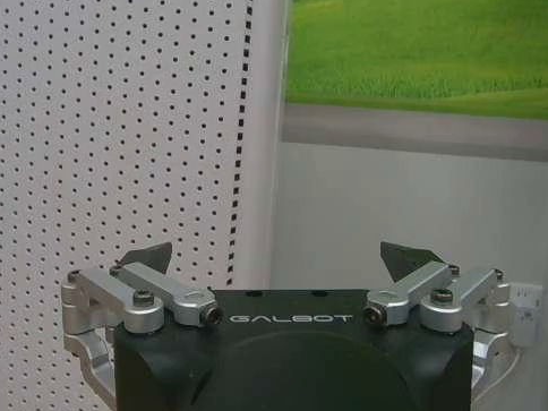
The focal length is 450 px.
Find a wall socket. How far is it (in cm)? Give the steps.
Pixel: (525, 296)
Endpoints: (526, 284), (526, 347)
Size in the image = 347 − 284 = 63 px
Actual size ≈ 12.2 cm
Distance from the camera = focal length × actual size / size in the image = 450 × 12.2 / 63 = 87.1 cm
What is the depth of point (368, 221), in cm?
95.6
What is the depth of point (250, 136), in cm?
46.7
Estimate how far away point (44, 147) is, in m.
0.488
